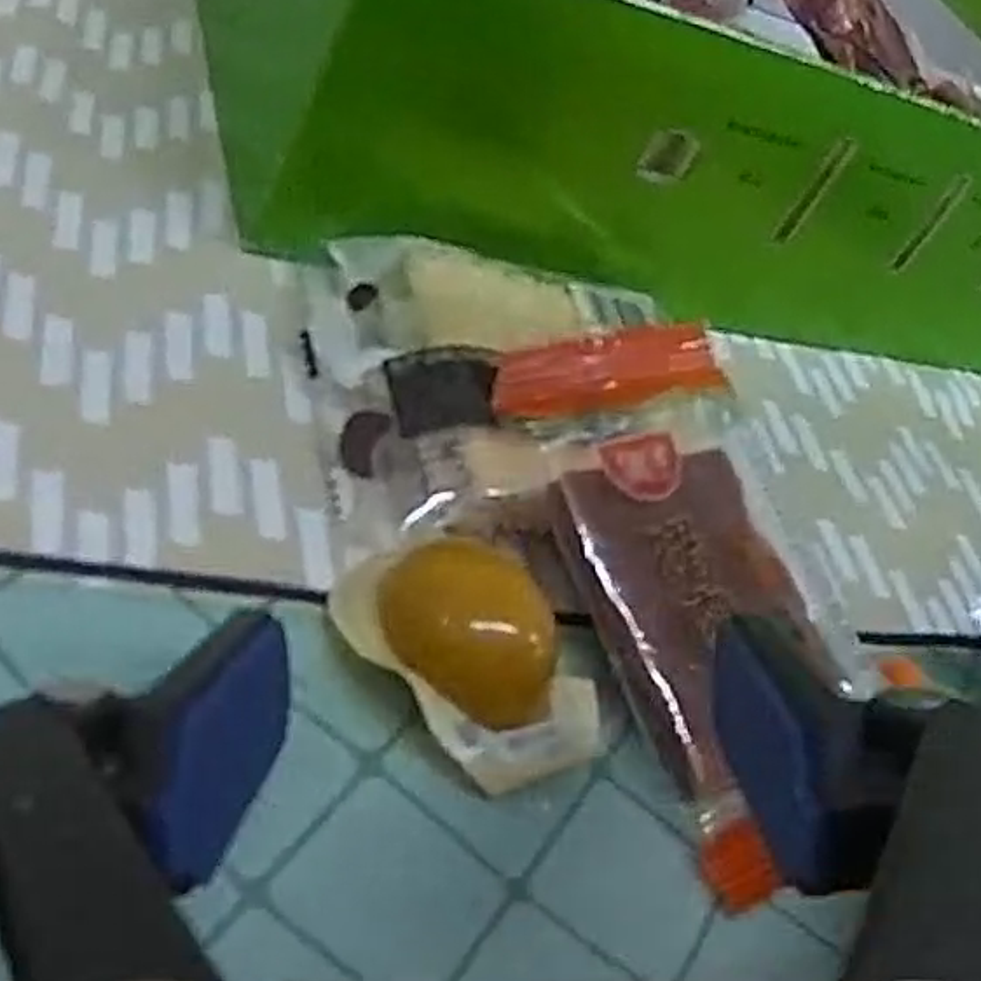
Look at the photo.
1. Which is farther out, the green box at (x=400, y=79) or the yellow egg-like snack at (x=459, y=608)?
the green box
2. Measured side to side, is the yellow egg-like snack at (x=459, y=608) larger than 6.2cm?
no
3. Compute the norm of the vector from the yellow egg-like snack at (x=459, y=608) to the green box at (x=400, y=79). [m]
~0.093m
